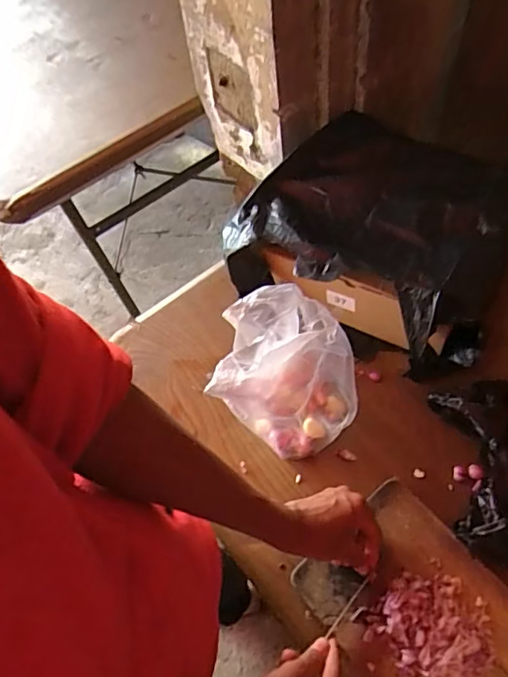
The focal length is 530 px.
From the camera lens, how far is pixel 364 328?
0.709m

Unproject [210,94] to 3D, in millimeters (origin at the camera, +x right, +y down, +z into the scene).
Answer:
(-65, -385, 851)

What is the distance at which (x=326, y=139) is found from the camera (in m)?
0.745

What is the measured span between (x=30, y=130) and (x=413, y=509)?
91.0 centimetres

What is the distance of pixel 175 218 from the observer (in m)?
1.816

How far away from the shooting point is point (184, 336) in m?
0.760

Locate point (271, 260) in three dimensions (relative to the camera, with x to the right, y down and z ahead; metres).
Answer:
(0.025, -0.100, 0.681)

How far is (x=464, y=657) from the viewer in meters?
0.503

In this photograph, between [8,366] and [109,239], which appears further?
[109,239]

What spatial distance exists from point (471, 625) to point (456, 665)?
41 mm

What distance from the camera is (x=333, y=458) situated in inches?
25.21

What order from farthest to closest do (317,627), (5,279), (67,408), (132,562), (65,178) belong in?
(65,178), (317,627), (132,562), (67,408), (5,279)

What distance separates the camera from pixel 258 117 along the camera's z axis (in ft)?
2.570

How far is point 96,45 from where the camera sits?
43.73 inches

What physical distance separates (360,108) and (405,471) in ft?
1.746

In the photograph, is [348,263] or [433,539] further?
[348,263]

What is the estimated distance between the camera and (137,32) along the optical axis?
44.85 inches

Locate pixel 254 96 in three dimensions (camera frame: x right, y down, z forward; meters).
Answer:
(0.003, -0.343, 0.757)

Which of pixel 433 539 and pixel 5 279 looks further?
pixel 433 539

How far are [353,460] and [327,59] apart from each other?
0.527 m

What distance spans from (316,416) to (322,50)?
1.561 feet

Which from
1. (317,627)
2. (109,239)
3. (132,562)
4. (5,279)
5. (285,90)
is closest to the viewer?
(5,279)

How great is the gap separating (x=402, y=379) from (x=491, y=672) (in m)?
0.332
